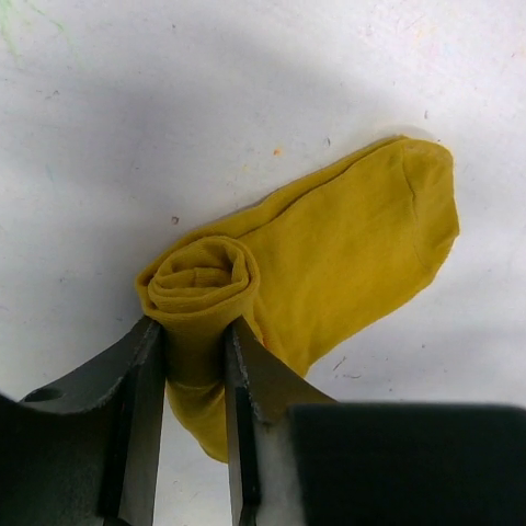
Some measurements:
How far should the end effector advance along its axis to be level with the mustard-yellow fabric sock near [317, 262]?
Options: 1.4 cm | 2.8 cm
2.8 cm
What side-to-side motion aligns the claw with the mustard-yellow fabric sock?
Options: 4.6 cm to the right | 4.6 cm to the left
4.6 cm to the right
